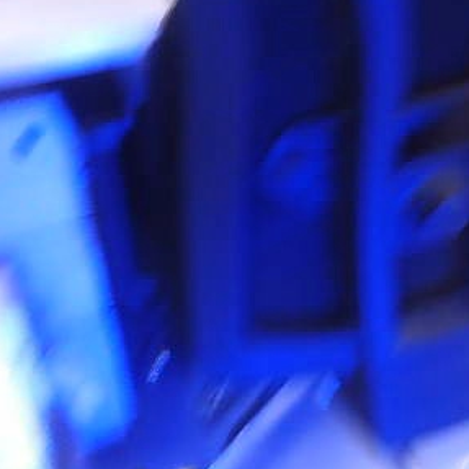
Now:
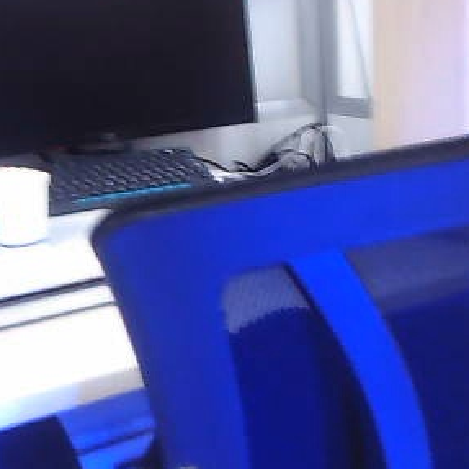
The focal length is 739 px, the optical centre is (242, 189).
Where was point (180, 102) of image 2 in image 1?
out of view
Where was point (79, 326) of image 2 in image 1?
out of view
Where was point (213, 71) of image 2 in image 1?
out of view
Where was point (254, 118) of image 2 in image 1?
out of view
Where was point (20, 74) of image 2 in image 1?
out of view
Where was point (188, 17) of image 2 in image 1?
out of view
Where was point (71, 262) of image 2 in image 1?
out of view
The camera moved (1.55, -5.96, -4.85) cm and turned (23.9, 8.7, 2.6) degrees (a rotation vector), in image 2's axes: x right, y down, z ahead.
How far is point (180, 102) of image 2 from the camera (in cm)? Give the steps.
In image 1: out of view, so can't triangulate
Depth by eye ≈ 130.9 cm
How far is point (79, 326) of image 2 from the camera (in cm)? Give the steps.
In image 1: out of view, so can't triangulate
Depth by eye ≈ 84.1 cm
